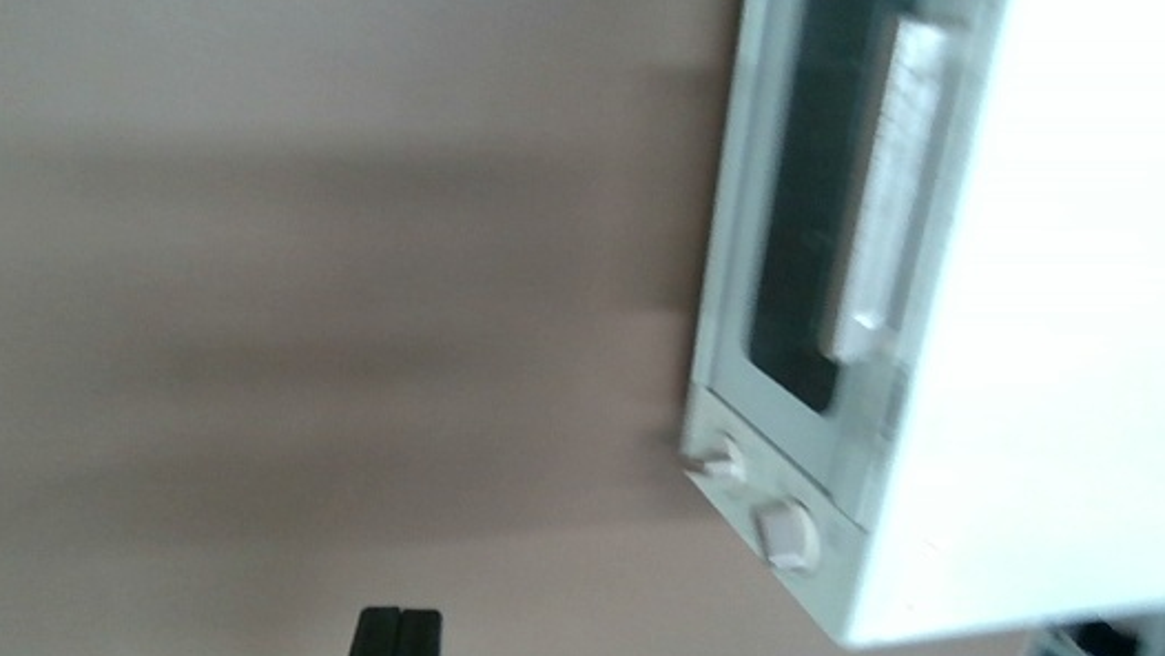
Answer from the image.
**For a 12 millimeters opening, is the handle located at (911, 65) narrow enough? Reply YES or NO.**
NO

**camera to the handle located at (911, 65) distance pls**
31 centimeters

